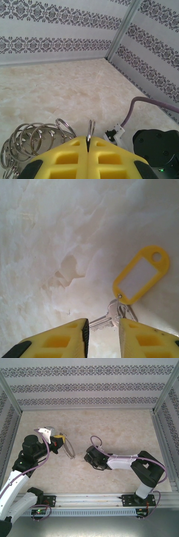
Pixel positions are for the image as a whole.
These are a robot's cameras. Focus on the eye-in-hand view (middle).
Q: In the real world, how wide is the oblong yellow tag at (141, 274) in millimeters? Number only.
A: 22
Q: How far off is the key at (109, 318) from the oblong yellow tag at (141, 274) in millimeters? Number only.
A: 49
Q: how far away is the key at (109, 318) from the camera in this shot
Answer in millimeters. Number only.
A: 124
